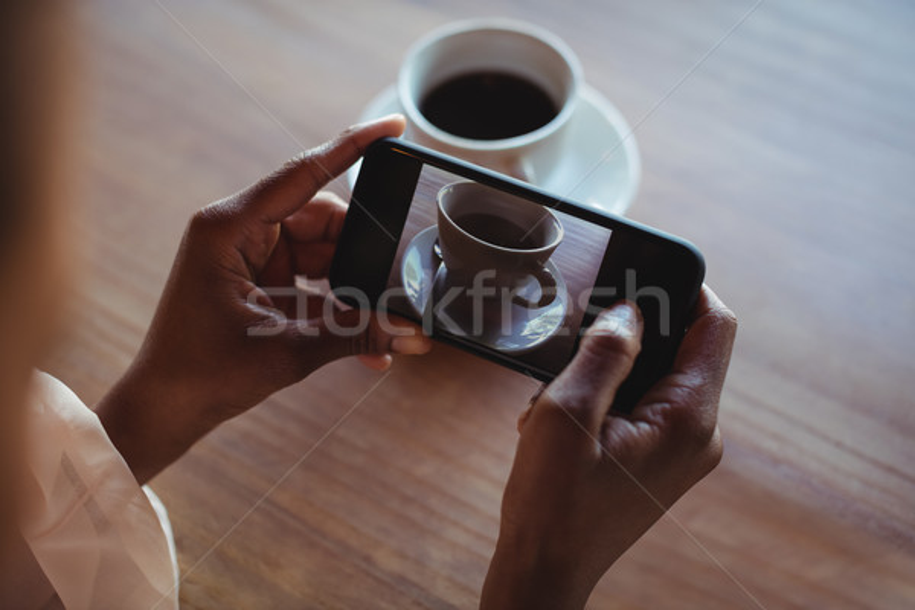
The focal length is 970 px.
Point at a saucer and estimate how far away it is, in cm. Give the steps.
Location: (584, 156)
Edges: (362, 113), (639, 165)
Span in the image = √((639 − 362)² + (165 − 113)²) = 282 px
Actual span ≈ 13.6 cm
Depth = focal length × actual span ÷ span in the image = 970 × 13.6 ÷ 282 = 46.8 cm
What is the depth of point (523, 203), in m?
0.382
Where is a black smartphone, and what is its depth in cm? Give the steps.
Location: (507, 264)
Edges: (348, 215), (687, 319)
Span in the image = √((687 − 348)² + (319 − 215)²) = 355 px
Actual span ≈ 14.2 cm
Depth = focal length × actual span ÷ span in the image = 970 × 14.2 ÷ 355 = 38.8 cm
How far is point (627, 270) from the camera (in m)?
0.377
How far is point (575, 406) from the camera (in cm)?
34.1
